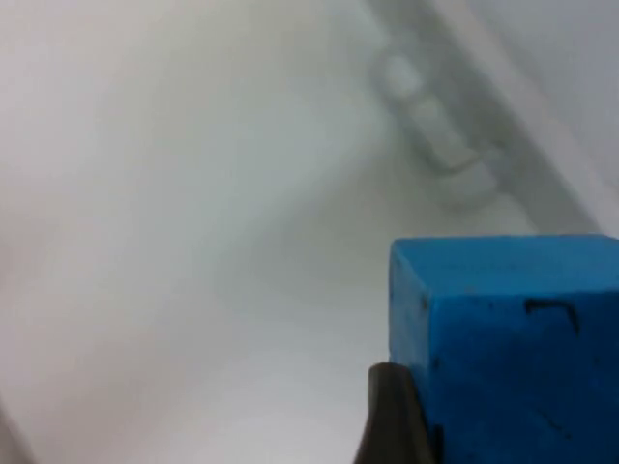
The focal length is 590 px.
<question>Depth reading at the spot at pixel <480, 109>?
[a] 288 mm [b] 506 mm</question>
<answer>a</answer>
<question>Depth check: which is nearer the camera, the spot at pixel <517, 135> or the spot at pixel <501, 348>?
[a] the spot at pixel <517, 135> [b] the spot at pixel <501, 348></question>
<answer>b</answer>
<question>is the block located at <512, 349> closer than 40 mm to the camera
[a] No [b] Yes</question>
<answer>a</answer>
<question>Please compare the spot at pixel <478, 433> and the spot at pixel <156, 74> and say which is nearer to the camera.
[a] the spot at pixel <156, 74> [b] the spot at pixel <478, 433></question>
<answer>b</answer>
<question>how far the spot at pixel <40, 295> from the block located at <512, 349>
[a] 372 mm [b] 167 mm [c] 249 mm</question>
<answer>c</answer>
